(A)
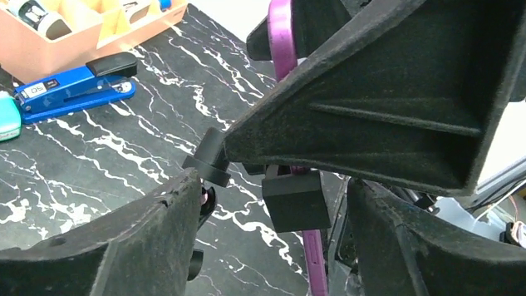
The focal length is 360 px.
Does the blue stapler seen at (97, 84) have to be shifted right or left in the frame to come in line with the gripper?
right
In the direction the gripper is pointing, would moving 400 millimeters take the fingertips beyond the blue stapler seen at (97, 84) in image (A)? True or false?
true
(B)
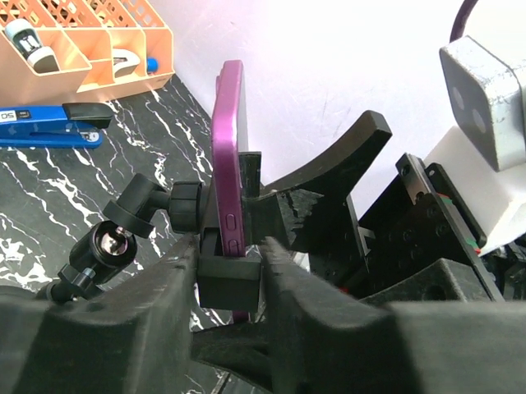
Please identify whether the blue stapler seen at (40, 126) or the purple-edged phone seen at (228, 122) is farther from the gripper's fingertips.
the blue stapler
